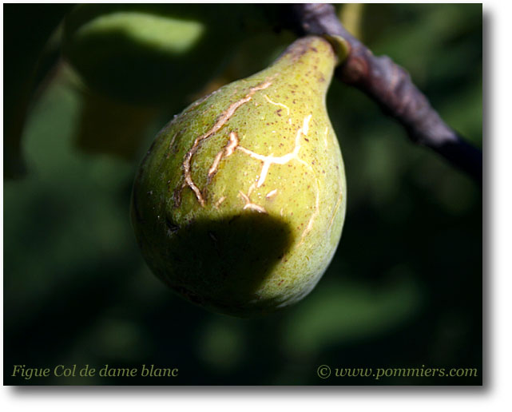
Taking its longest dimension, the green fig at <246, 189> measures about 6.0cm.
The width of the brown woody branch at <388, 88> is 1.0cm.
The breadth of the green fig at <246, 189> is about 4.2cm.
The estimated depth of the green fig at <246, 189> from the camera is 16.3cm.
